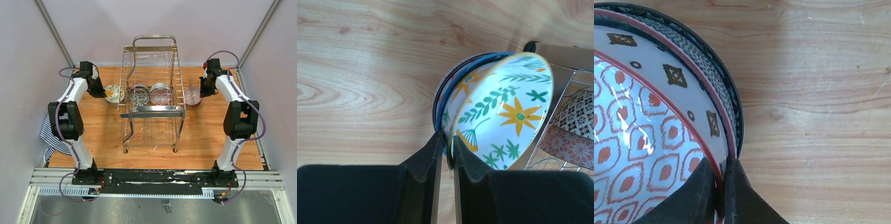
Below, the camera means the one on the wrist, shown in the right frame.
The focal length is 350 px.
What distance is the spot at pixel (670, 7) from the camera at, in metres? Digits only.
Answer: 0.208
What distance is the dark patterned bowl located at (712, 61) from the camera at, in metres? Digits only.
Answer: 0.158
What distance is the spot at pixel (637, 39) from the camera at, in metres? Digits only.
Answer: 0.128
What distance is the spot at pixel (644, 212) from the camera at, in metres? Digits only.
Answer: 0.161
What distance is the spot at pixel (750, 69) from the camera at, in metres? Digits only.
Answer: 0.220
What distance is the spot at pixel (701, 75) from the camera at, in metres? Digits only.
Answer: 0.140
